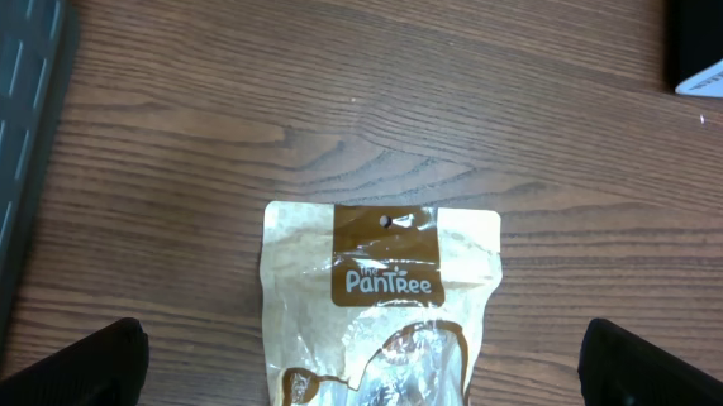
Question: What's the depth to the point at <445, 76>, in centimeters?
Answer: ~28.4cm.

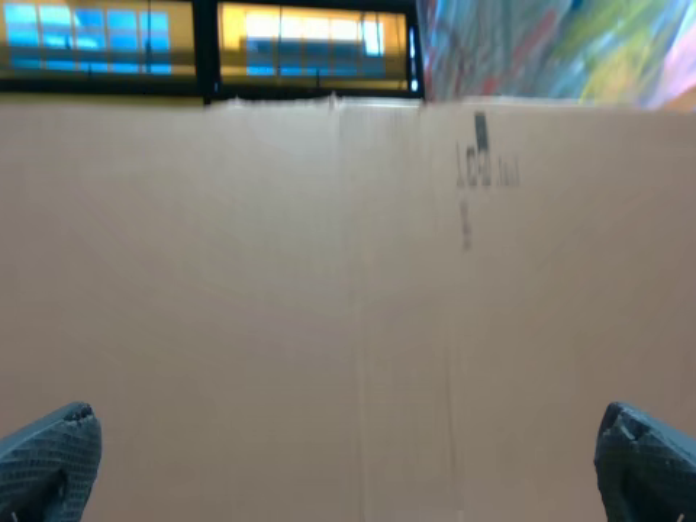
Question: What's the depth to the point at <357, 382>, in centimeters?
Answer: ~68.9cm.

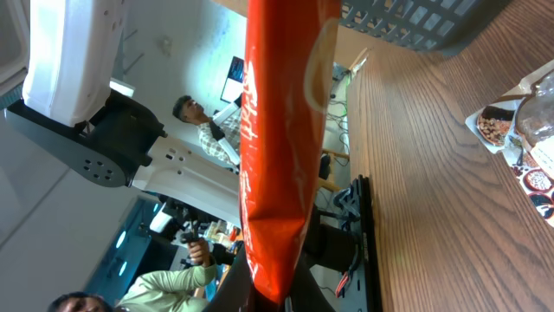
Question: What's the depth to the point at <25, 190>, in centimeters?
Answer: ~287.0cm.

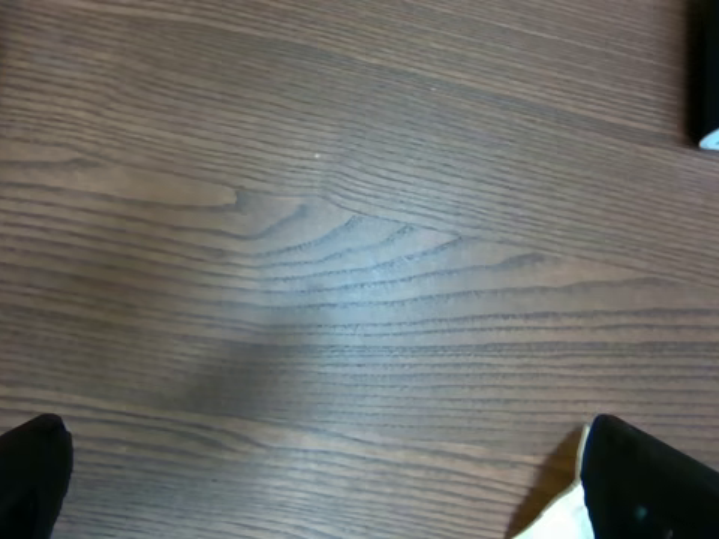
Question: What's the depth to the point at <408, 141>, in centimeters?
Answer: ~28.6cm.

